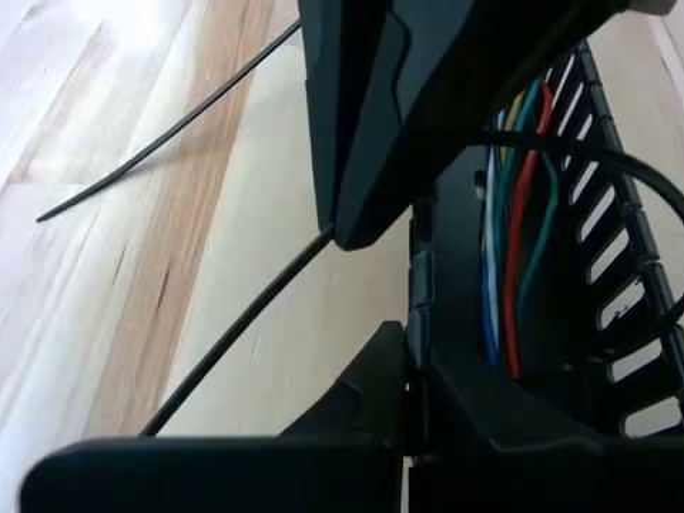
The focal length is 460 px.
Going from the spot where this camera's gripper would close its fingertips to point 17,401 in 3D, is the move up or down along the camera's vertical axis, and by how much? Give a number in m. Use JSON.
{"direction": "down", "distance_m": 0.026}

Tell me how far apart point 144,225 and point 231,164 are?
0.042m

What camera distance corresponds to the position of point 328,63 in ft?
0.332

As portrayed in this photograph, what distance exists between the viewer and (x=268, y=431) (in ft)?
0.454

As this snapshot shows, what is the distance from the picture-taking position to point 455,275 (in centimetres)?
14.9

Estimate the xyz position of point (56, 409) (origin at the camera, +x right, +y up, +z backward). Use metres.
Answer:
(-0.090, -0.048, -0.148)

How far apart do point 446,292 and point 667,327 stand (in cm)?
6.1

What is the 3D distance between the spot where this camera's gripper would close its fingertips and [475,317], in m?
0.042

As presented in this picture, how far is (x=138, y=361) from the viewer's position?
154mm

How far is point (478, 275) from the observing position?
0.149 m

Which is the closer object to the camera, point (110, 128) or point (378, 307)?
point (378, 307)

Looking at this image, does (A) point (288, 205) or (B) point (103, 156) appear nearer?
(A) point (288, 205)

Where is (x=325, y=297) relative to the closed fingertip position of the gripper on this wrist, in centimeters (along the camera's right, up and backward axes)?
(-2.2, 0.6, -5.1)

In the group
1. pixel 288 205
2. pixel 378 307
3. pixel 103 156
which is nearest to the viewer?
pixel 378 307

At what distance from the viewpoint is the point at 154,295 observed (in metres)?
0.166

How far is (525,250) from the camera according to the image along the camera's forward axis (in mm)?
154

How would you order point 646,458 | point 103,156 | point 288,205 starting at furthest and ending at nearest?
point 103,156
point 288,205
point 646,458

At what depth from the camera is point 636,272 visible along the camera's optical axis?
0.118 meters

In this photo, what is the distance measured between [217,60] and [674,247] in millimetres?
216

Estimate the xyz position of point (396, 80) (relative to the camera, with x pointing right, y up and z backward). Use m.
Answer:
(0.011, 0.033, -0.087)

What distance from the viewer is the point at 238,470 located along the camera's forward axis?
35 mm

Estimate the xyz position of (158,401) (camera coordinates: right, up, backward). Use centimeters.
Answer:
(-5.7, -4.5, -14.6)

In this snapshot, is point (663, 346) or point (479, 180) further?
point (479, 180)

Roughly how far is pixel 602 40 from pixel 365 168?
185 mm

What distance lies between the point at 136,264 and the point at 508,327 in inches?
5.21

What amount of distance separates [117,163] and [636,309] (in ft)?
0.657

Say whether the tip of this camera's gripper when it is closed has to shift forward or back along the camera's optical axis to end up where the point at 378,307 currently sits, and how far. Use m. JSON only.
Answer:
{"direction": "forward", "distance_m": 0.047}
